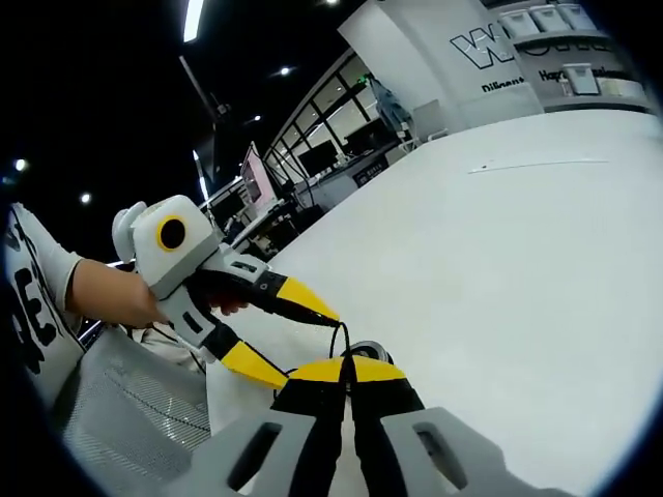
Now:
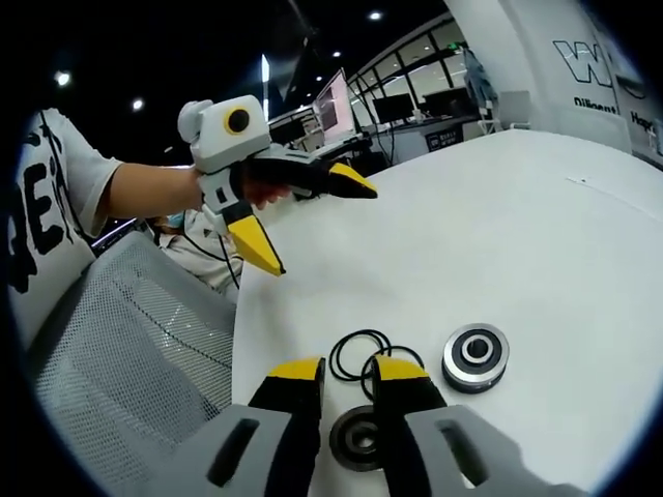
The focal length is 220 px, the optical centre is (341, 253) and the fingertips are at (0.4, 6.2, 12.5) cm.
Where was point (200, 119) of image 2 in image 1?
[132, 238]
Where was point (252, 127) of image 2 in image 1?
[189, 238]
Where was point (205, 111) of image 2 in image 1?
[136, 226]
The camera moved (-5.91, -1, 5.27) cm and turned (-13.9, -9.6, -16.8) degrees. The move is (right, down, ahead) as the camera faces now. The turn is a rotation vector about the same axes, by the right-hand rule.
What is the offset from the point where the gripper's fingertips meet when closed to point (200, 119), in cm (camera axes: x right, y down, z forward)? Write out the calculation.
In image 1: (132, 238)
Lens distortion: too large to triangulate
Depth by eye ≈ 14.5 cm
Right of the camera ≈ -13.2 cm
Down from the camera ≈ -12.6 cm
Offset = (right, down, depth) - fingertips = (-13.2, -12.6, 14.5) - (0.4, 6.2, 12.5) = (-13.6, -18.8, 2.0) cm
Between the fingers? no
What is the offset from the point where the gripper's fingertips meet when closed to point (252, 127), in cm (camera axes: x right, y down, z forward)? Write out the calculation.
In image 1: (189, 238)
Lens distortion: too large to triangulate
Depth by eye ≈ 17.2 cm
Right of the camera ≈ -8.5 cm
Down from the camera ≈ -12.1 cm
Offset = (right, down, depth) - fingertips = (-8.5, -12.1, 17.2) - (0.4, 6.2, 12.5) = (-8.9, -18.3, 4.7) cm
Between the fingers? no
